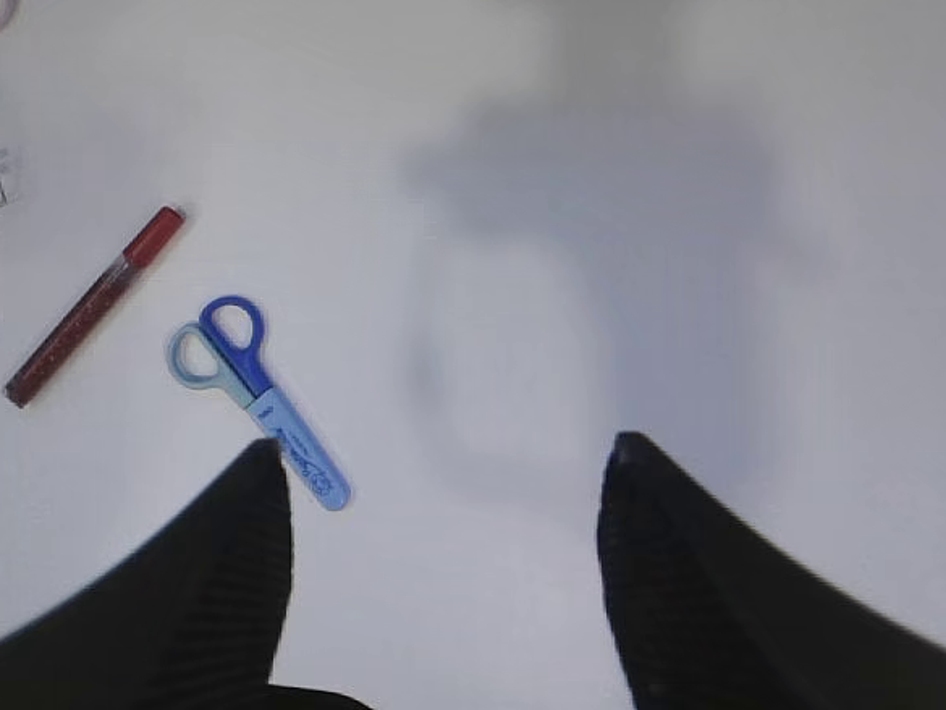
the blue scissors at <259, 400> side-to-side offset from the jaws (inches; use signs: + is right): -3
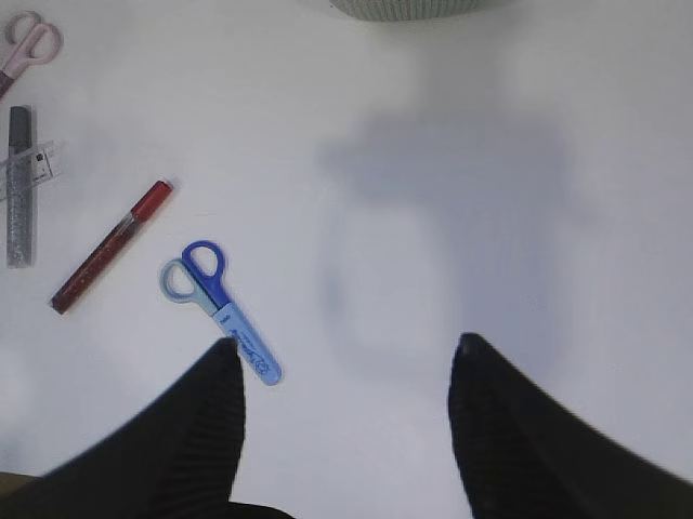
the blue scissors at <216, 307> side-to-side offset from the jaws (inches; use signs: + is right): -4
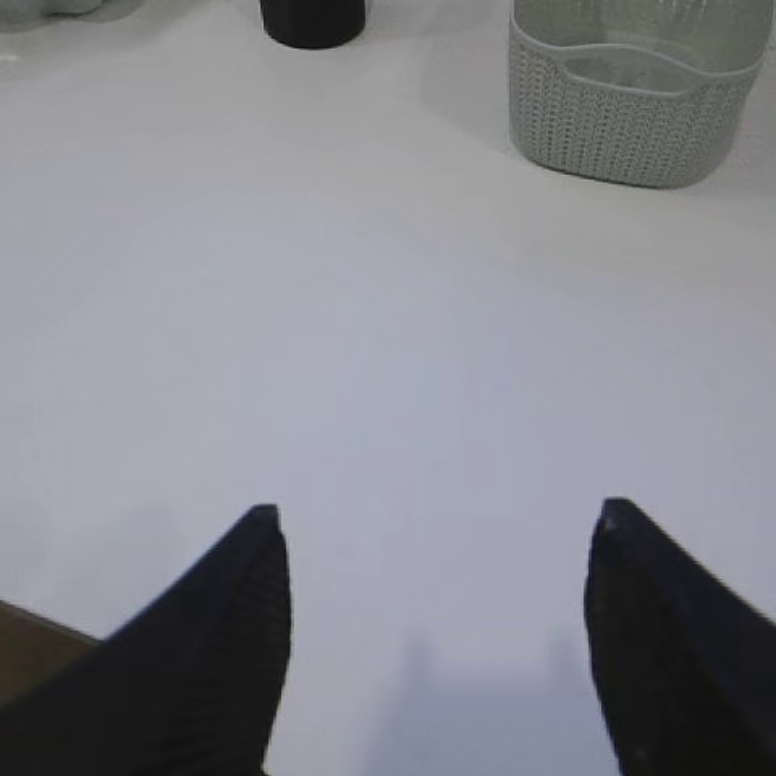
the basket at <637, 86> side-to-side offset from the jaws (inches; count right as positive): 5
